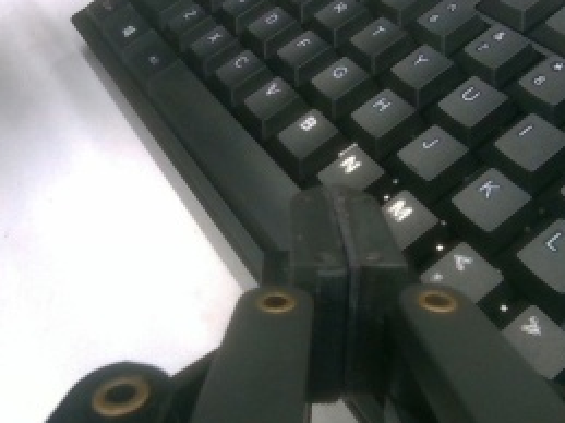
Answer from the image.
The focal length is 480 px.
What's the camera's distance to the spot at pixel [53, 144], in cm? About 18.4 cm.
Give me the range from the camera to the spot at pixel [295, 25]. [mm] Maybe 157 mm.
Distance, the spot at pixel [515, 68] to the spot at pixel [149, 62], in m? Approximately 0.120 m.
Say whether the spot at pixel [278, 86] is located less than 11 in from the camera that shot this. Yes.
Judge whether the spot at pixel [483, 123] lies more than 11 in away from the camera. No.
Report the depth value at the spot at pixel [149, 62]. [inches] That's 6.6 in.
